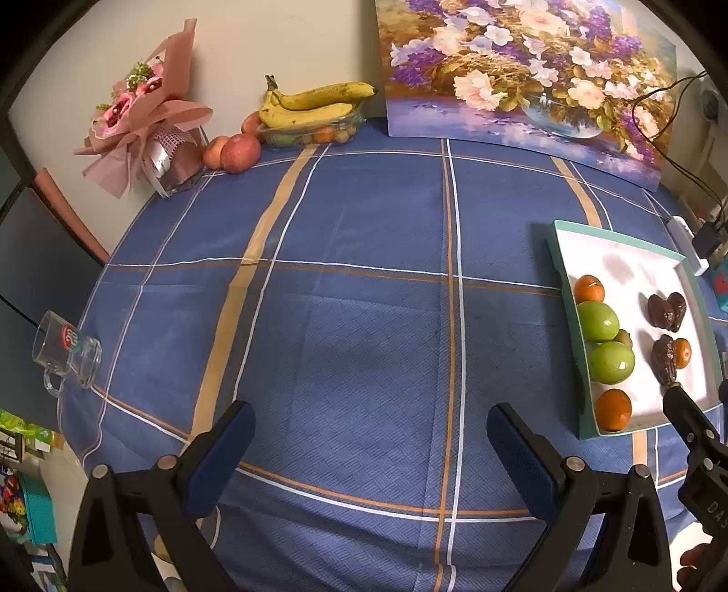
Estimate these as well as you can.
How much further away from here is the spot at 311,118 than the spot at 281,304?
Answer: That's about 9.3 centimeters.
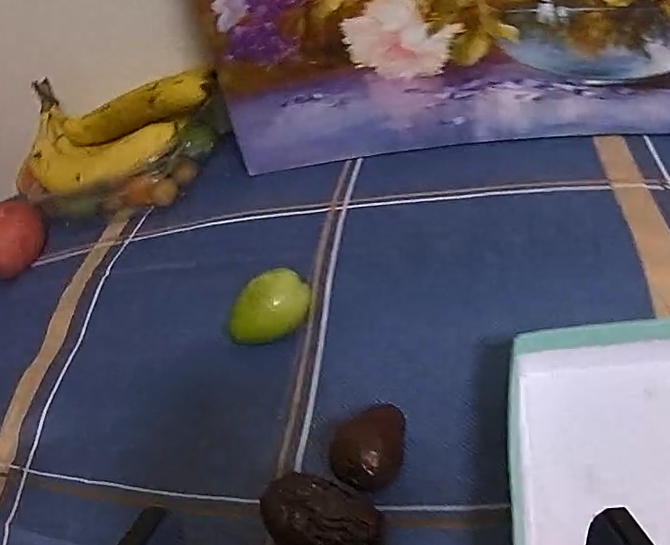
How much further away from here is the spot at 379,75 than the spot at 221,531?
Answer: That's about 16.3 centimeters.
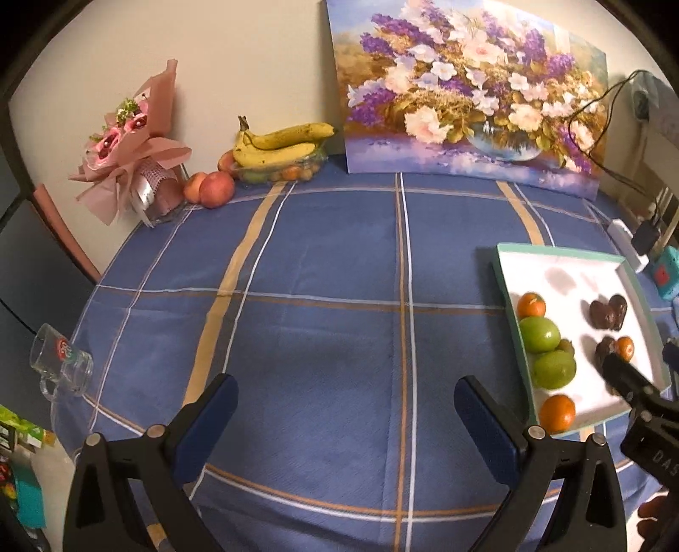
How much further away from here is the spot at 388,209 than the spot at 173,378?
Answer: That's about 12.0 centimeters.
